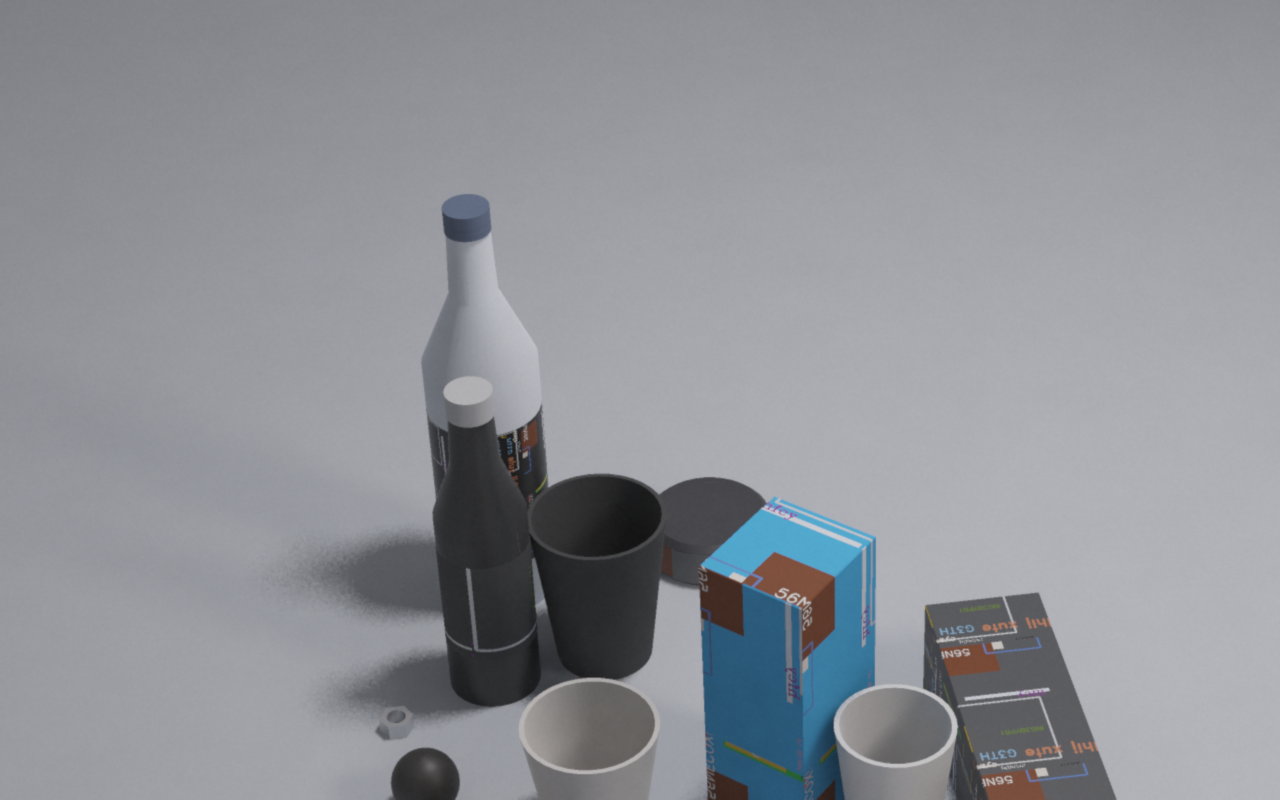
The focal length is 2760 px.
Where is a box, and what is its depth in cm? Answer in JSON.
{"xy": [784, 651], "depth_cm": 158.2}
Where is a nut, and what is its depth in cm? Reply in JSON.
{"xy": [394, 717], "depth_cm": 178.3}
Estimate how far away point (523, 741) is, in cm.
164.5
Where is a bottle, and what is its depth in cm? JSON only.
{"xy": [484, 558], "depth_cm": 172.2}
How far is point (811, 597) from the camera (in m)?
1.562
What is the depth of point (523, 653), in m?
1.779
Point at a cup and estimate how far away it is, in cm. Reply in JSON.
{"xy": [603, 589], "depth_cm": 175.1}
